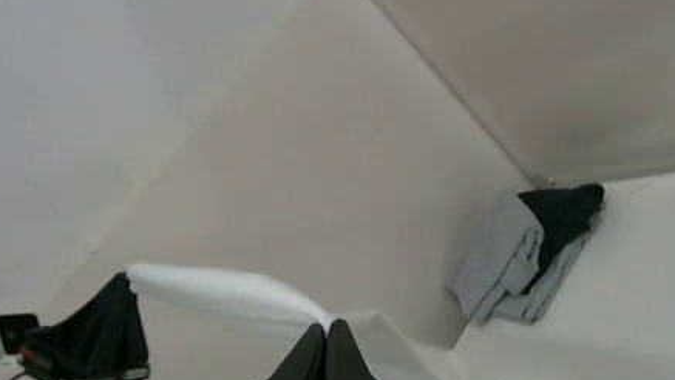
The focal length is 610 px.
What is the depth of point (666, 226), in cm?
83.5
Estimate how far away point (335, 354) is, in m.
0.12
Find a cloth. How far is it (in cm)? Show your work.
Location: (498, 260)
Edges: (456, 298), (536, 218)
Size in pixels = sqrt((536 - 456)^2 + (298 - 218)^2) = 113 px
Real size: about 19.2 cm
Depth = focal length * real size / size in pixels = 610 * 19.2 / 113 = 103.6 cm
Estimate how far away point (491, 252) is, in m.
1.00
